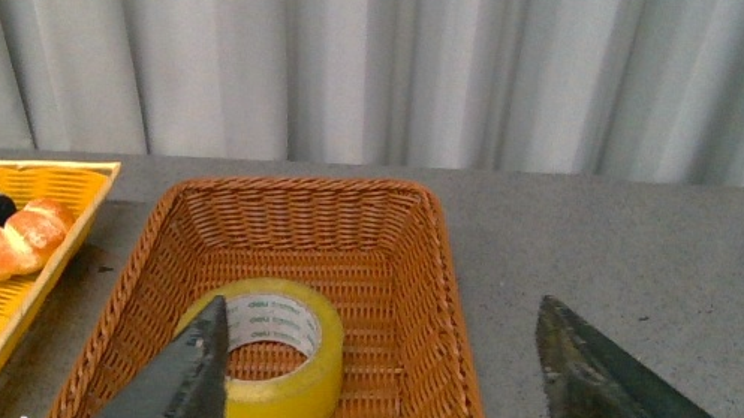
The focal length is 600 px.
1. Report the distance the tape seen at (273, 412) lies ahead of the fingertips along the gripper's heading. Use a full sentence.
The remaining forward travel before the fingers are even with the tape seen at (273, 412) is 155 millimetres.
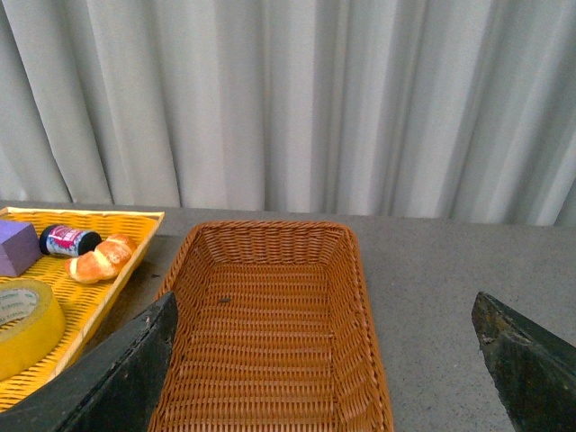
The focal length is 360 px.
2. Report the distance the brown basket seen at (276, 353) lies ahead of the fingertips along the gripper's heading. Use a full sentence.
The remaining forward travel before the fingers are even with the brown basket seen at (276, 353) is 199 millimetres.
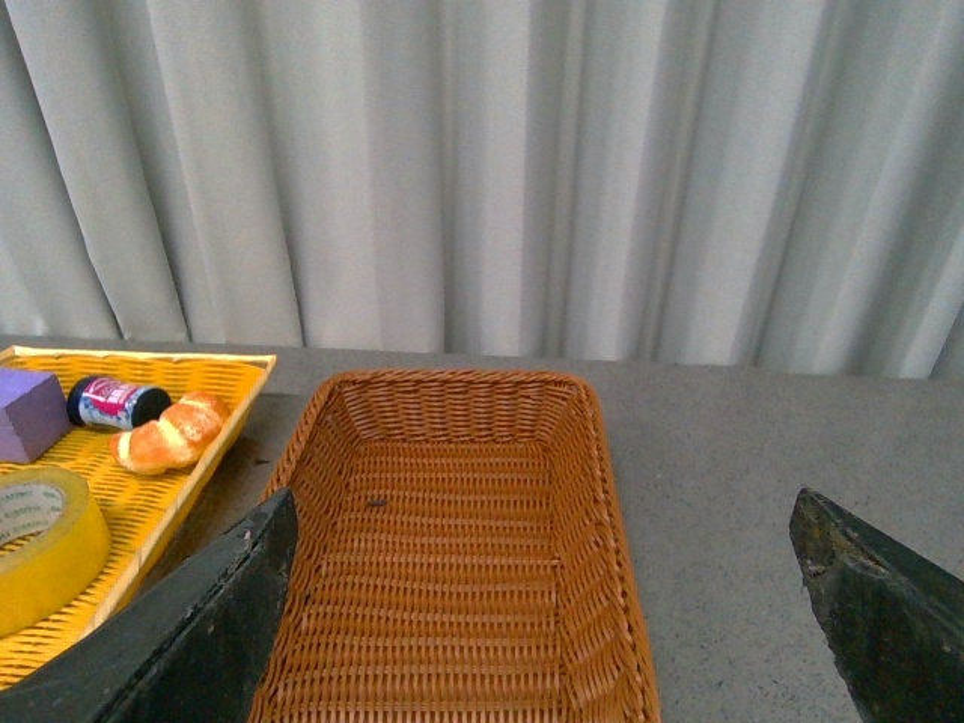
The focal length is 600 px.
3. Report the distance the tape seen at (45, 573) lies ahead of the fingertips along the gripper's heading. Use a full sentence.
The remaining forward travel before the fingers are even with the tape seen at (45, 573) is 188 millimetres.
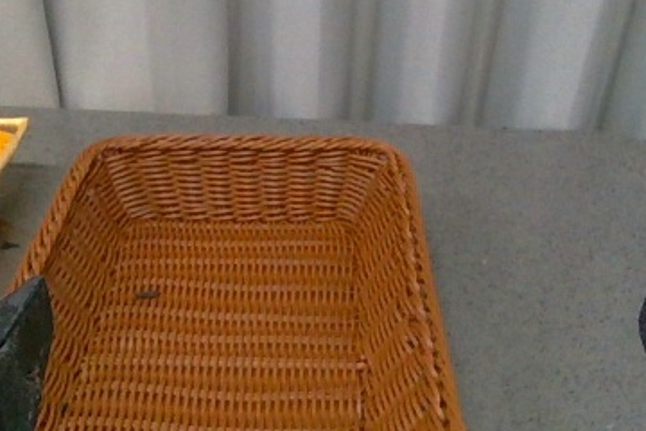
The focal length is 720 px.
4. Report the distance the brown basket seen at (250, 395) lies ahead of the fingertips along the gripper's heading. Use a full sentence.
The remaining forward travel before the fingers are even with the brown basket seen at (250, 395) is 200 millimetres.
